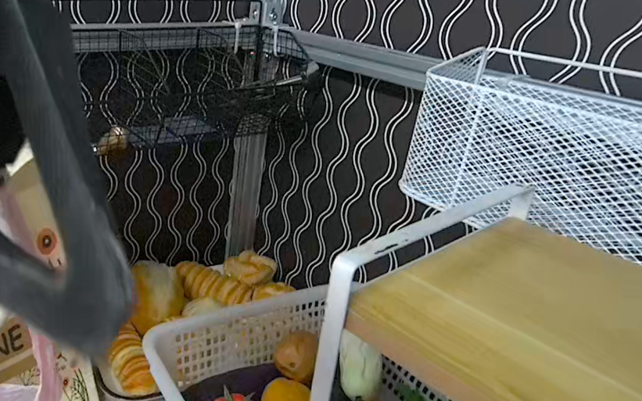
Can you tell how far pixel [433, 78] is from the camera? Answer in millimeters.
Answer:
roughly 508 mm
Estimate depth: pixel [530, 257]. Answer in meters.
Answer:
roughly 0.375 m
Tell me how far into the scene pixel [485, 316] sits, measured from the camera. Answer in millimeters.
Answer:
roughly 302 mm
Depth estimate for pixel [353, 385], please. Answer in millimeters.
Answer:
roughly 650 mm
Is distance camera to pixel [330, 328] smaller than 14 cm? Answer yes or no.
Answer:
no
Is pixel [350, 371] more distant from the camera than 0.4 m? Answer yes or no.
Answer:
yes
